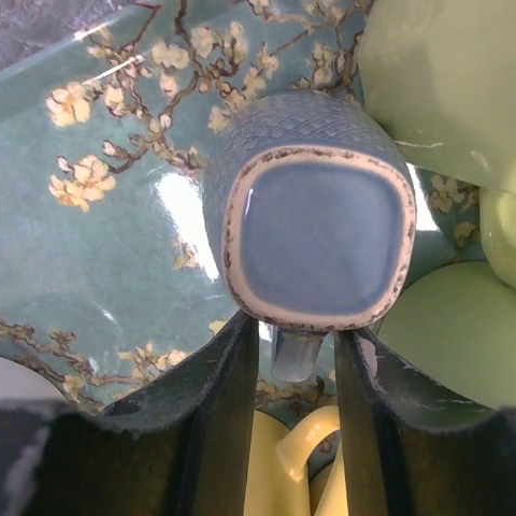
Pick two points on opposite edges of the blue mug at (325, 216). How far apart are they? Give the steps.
True size: about 4.4 cm
Edges: (222, 271), (408, 173)
Size in the image = sqrt((408 - 222)^2 + (271 - 173)^2) = 210 px
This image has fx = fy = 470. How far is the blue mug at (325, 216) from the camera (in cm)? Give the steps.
Distance = focal length * true size / size in the image = 470 * 4.4 / 210 = 9.8 cm
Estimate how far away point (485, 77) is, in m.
0.087
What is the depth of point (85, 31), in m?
0.156
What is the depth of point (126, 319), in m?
0.201
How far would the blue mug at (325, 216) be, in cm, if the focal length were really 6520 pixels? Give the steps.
Distance = focal length * true size / size in the image = 6520 * 4.4 / 210 = 136.6 cm
